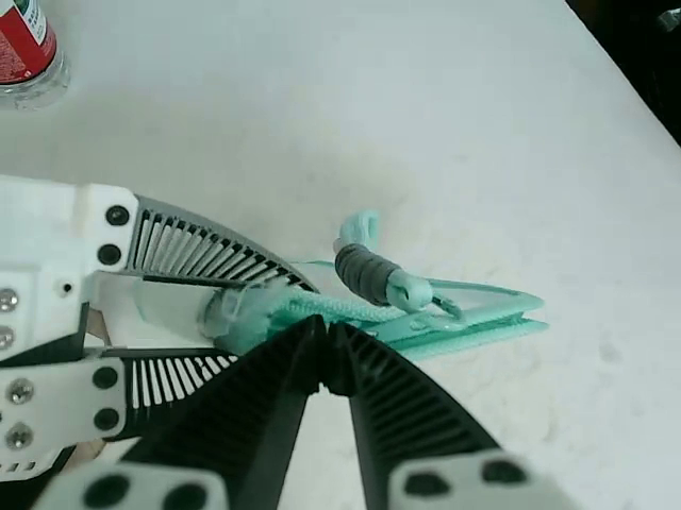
Of the two, the red label at (x=27, y=48) and the point at (x=588, y=108), which one is farther back?
point at (x=588, y=108)

distance camera the point at (x=425, y=459)
(in cm) Just the number.
8.0

Can you tell how far the point at (x=342, y=36) is from the camera? (in cm) Just the number.
36.9

how far between the point at (x=546, y=315) and the red label at (x=27, y=48)
(in cm) Just the number.
38.1

Is the point at (x=308, y=490) or is the point at (x=546, y=315) the farther one from the camera?
point at (x=546, y=315)

